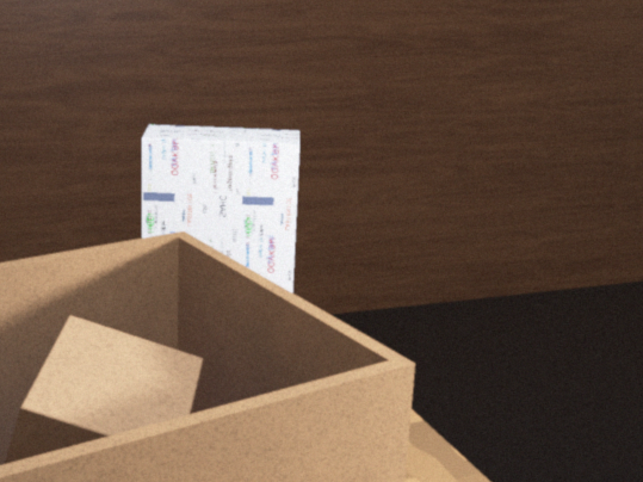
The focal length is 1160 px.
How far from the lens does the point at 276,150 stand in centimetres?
124.0

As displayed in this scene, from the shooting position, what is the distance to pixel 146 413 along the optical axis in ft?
2.410

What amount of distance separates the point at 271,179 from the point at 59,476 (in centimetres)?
66.6

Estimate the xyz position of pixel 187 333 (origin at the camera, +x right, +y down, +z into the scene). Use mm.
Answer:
(-113, 78, 983)

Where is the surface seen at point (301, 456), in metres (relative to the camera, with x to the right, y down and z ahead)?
(-0.013, 0.134, 0.723)

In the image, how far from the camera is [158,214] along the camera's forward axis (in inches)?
49.63

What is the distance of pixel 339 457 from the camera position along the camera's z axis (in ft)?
2.440

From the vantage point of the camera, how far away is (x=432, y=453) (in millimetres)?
1093

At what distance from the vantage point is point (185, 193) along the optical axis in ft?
4.113

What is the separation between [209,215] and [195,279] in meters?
0.311

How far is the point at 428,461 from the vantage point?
108.0 centimetres

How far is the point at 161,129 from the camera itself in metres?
1.272

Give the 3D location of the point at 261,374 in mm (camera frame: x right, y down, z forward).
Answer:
(-46, 102, 895)

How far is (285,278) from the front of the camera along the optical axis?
128.8 centimetres

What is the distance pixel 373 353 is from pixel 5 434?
0.336 m
